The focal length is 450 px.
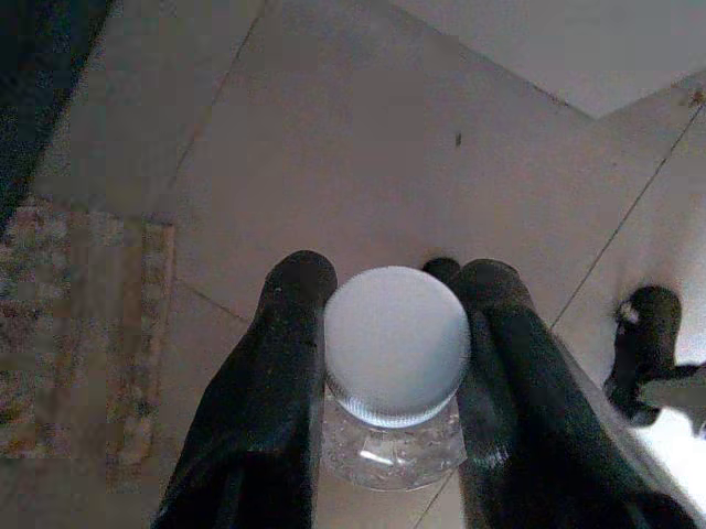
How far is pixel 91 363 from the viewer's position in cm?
67.2

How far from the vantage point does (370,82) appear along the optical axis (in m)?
0.640

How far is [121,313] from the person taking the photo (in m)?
0.671

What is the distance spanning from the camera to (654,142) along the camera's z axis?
1.987ft

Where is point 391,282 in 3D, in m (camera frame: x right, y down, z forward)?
(0.007, 0.003, 0.086)

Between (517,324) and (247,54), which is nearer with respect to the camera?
(517,324)

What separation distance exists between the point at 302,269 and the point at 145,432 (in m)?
0.717

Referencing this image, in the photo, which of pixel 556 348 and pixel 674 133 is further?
pixel 674 133

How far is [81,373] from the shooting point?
2.209ft

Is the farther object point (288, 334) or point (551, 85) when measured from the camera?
point (551, 85)

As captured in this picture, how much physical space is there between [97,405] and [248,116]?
1.607 ft

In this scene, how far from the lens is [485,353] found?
0.075 meters

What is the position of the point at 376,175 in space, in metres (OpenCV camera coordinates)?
(0.029, -0.128, 0.648)

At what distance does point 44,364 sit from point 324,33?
64.8 centimetres

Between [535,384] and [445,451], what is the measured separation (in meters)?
0.044

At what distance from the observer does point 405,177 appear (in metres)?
0.643

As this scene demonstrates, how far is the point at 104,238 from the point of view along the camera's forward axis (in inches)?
26.31

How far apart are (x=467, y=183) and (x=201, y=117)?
0.404m

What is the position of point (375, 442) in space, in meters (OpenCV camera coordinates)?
(0.004, 0.039, 0.100)

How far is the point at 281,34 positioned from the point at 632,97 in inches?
18.54

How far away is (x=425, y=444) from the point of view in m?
0.099
